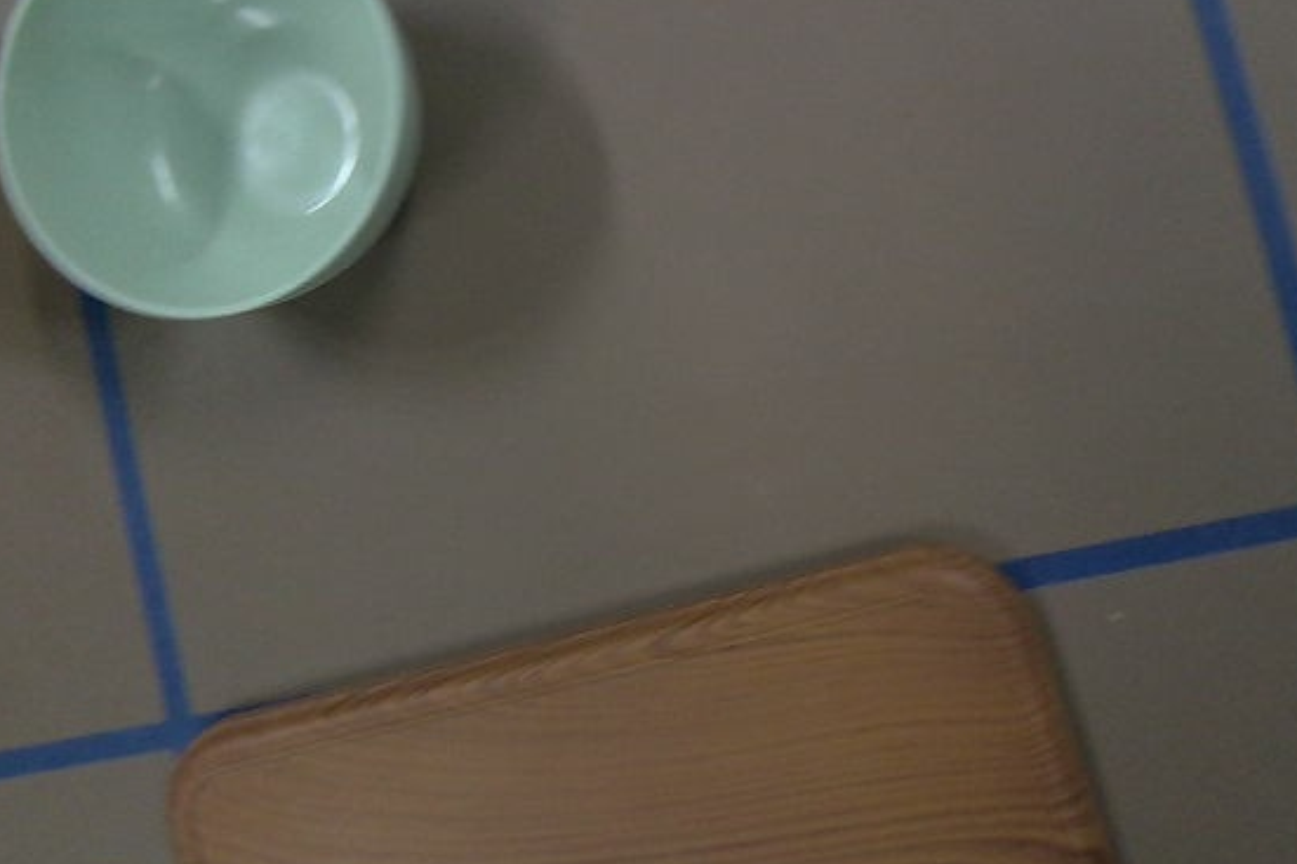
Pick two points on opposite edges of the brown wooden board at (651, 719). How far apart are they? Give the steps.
Physical size ≈ 27.6 cm
Opposite edges: (231, 719), (1065, 719)
Size in the image = 1065 − 231 = 834 px
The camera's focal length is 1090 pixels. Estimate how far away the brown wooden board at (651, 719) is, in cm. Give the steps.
Depth = focal length × physical size / size in the image = 1090 × 27.6 / 834 = 36.1 cm
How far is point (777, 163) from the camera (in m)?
0.367
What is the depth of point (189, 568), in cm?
38.8
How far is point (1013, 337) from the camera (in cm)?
35.3
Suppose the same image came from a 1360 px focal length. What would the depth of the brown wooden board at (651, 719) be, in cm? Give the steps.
Depth = focal length × physical size / size in the image = 1360 × 27.6 / 834 = 45.0 cm
